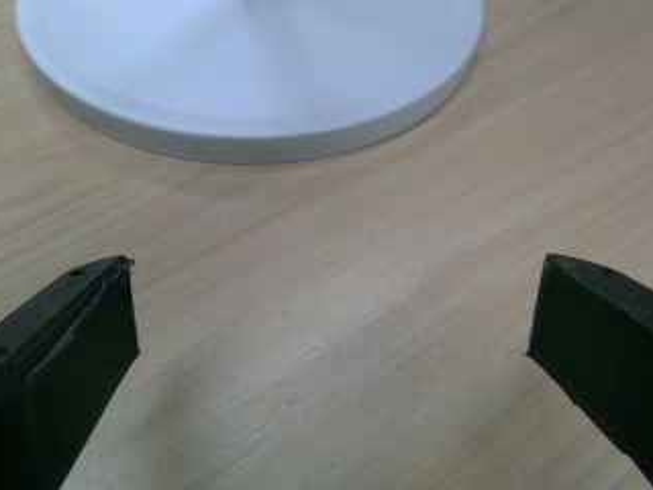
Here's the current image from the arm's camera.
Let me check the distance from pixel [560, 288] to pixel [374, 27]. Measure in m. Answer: 0.150 metres
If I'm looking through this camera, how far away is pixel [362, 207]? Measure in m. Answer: 0.155 metres
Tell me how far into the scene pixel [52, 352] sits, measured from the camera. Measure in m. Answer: 0.062 metres
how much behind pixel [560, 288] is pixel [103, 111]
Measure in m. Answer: 0.065 metres
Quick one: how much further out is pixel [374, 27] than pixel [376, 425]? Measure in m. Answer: 0.076 metres
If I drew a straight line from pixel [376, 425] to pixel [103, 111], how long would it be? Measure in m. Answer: 0.138 metres
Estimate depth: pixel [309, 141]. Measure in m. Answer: 0.157 metres
